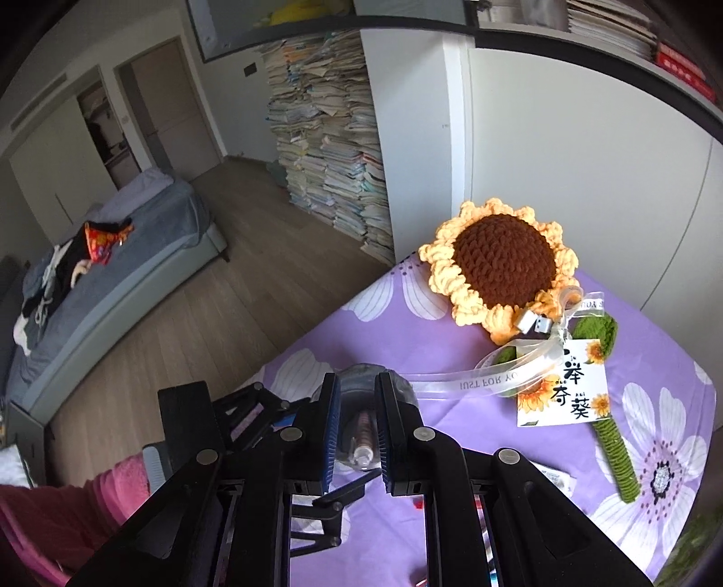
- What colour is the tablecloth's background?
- The tablecloth's background is purple.
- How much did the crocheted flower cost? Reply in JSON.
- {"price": null, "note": "The photo can't show what the flower cost."}
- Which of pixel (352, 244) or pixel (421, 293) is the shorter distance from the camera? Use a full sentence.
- Looking at pixel (352, 244) and pixel (421, 293), what sits nearer the lens is pixel (421, 293).
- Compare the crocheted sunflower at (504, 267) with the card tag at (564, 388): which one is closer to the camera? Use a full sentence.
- In the comparison between the crocheted sunflower at (504, 267) and the card tag at (564, 388), the closer to the camera is the card tag.
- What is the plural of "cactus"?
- The plural of "cactus" is "cacti" or "cactuses".
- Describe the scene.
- A black gripper reaches over a table with a floral cloth, where a crocheted sunflower lies with a ribbon and a card. Behind the table is a room with a wooden-looking floor, a bed with clothes on it, and a tall stack of papers against the wall.
